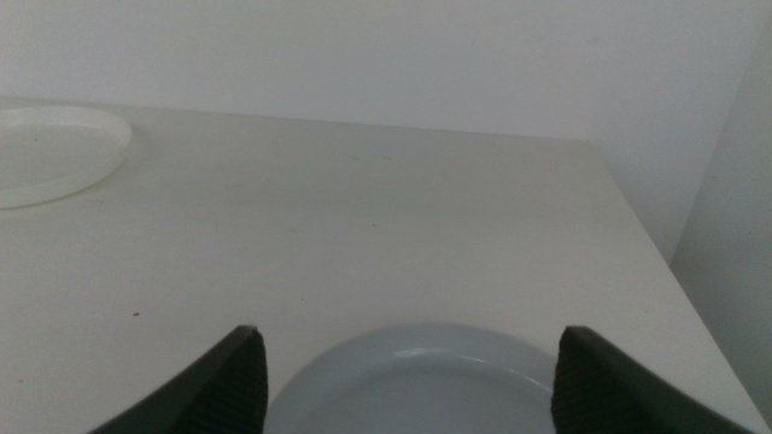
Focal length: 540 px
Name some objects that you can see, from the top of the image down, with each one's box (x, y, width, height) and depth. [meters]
white plate: [0, 106, 131, 103]; 0.533 m
white plate: [264, 324, 292, 110]; 0.303 m

